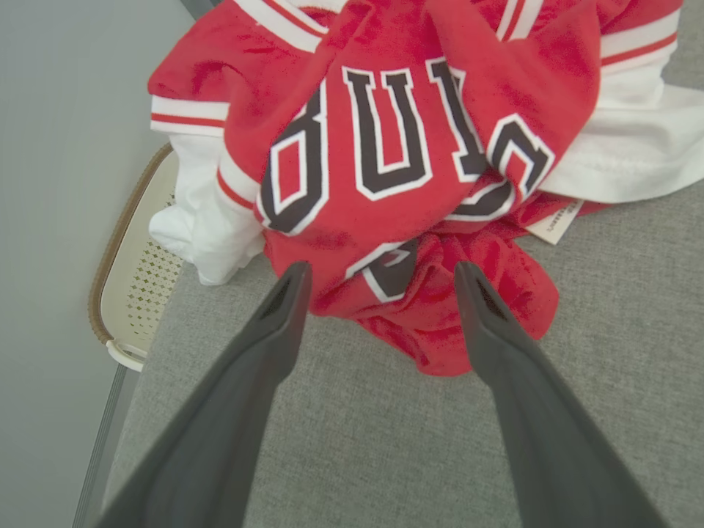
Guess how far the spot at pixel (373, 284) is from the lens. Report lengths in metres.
About 0.116m from the camera.
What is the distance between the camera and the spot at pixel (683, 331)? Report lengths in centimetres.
Estimated at 12.5cm.
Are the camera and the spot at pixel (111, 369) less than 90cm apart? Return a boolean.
True
